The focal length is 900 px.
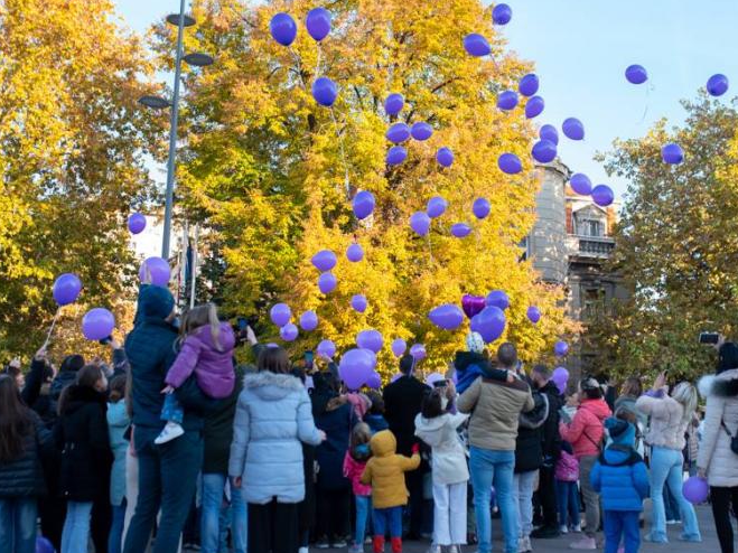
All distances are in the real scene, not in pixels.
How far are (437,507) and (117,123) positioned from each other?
22012 millimetres

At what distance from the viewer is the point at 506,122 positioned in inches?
944

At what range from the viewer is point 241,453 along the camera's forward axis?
677 centimetres

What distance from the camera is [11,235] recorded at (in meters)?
24.2

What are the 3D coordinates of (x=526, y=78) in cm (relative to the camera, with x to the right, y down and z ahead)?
(276, -345, 1586)

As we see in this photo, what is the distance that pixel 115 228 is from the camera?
1108 inches

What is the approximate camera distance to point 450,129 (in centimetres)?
2256

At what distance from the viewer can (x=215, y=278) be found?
28.5 m

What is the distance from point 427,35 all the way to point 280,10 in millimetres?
3990

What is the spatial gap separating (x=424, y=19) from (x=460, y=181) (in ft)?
15.8

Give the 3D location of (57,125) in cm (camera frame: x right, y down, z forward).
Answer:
(-876, -424, 2522)

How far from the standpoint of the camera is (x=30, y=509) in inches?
280

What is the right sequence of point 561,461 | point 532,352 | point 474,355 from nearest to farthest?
point 474,355
point 561,461
point 532,352

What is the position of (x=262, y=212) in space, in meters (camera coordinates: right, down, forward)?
(-2.73, -1.65, 23.16)

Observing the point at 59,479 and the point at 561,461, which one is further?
the point at 561,461

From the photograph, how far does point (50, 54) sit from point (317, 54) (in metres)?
8.31

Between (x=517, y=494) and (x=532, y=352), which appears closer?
(x=517, y=494)

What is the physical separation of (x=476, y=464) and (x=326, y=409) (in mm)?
1892

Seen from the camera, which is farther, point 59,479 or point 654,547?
point 654,547

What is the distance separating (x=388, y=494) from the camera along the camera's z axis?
29.3 feet

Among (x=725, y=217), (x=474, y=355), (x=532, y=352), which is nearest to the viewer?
(x=474, y=355)

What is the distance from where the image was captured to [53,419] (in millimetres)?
8785

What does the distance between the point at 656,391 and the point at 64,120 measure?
2111 centimetres
